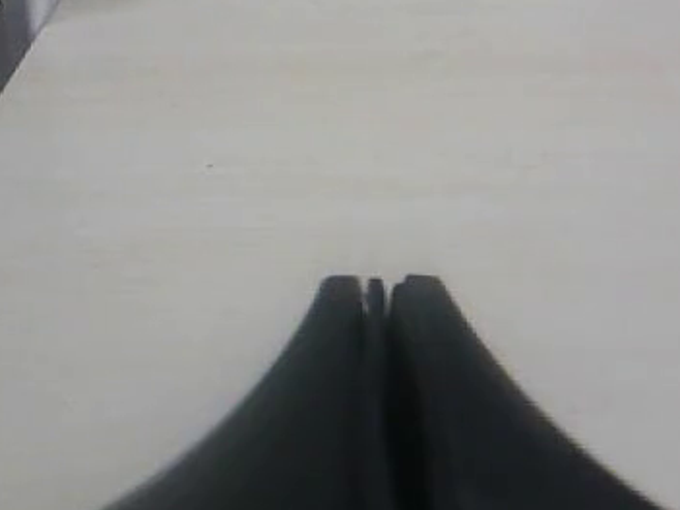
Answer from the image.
the bare table at <419, 101> distance to camera	53.1 centimeters
range to the spot at <229, 270>	42.8 centimeters
depth reading for the spot at <533, 260>	41.6 centimeters
viewer distance to the spot at <90, 84>	56.7 centimeters
depth to the spot at <229, 43>	59.7 centimeters
dist the spot at <243, 348> to the bare table at <419, 101>	20.5 centimeters
